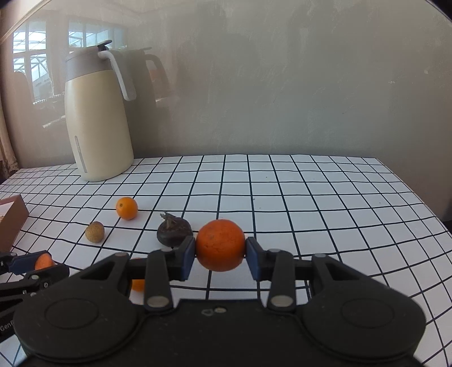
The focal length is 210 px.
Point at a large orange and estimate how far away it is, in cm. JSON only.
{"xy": [220, 241], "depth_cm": 12.7}
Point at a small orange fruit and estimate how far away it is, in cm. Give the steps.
Location: (126, 205)
Opposite edges: (126, 196), (126, 220)
Size in the image = 220 - 196 = 24 px
Physical size ≈ 3.2 cm
Depth = focal length × physical size / size in the image = 210 × 3.2 / 24 = 28.0 cm
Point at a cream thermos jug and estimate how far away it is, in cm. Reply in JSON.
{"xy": [96, 121], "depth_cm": 32.7}
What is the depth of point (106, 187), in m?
0.362
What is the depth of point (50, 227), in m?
0.260
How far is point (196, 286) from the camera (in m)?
0.189
